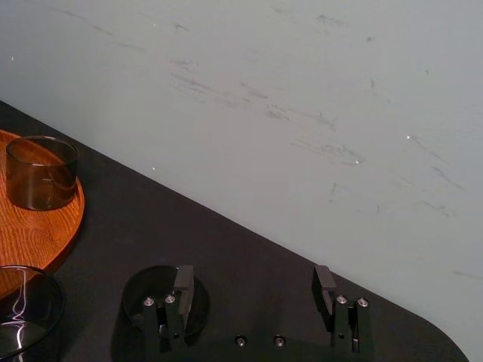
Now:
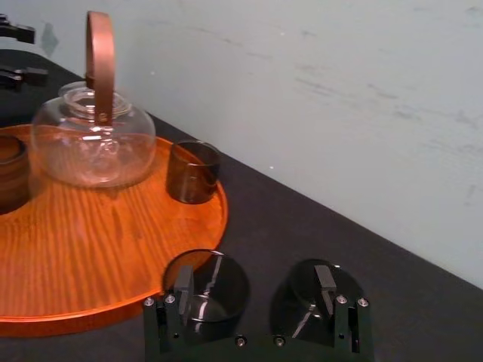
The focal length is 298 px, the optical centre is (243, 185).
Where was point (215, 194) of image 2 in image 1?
[74, 199]
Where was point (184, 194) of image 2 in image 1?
[31, 200]
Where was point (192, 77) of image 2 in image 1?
[60, 66]
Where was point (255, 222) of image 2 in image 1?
[120, 229]
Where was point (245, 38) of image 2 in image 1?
[116, 26]
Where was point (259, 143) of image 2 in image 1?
[138, 142]
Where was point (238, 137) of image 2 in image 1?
[116, 136]
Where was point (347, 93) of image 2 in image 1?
[221, 91]
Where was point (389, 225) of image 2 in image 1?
[268, 225]
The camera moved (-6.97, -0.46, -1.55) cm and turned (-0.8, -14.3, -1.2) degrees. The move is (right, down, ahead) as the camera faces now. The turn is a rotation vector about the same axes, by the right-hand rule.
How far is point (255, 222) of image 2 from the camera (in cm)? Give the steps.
Match in image 1: (120, 229)
Lens distortion: small
Corrected for the turn = (120, 229) rotated by (0.8, 14.3, 1.2) degrees = (200, 220)
Shift in x = 200 − 255 = -55 px
Pixels from centre = 200 − 243 = -43 px
Depth = (focal length × move right − pixels from centre × move ahead) / shift = (298 × (-6.97) − (-43) × (-1.55)) / (-55) = (-2077.06 − 66.65) / (-55) = -2143.71 / (-55) = 39.0 cm
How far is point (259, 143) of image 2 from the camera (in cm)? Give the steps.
Match in image 1: (138, 142)
Lens distortion: small
Corrected for the turn = (138, 142) rotated by (0.8, 14.3, 1.2) degrees = (217, 139)
Shift in x = 217 − 259 = -42 px
Pixels from centre = 217 − 243 = -26 px
Depth = (focal length × move right − pixels from centre × move ahead) / shift = (298 × (-6.97) − (-26) × (-1.55)) / (-42) = (-2077.06 − 40.3) / (-42) = -2117.36 / (-42) = 50.4 cm
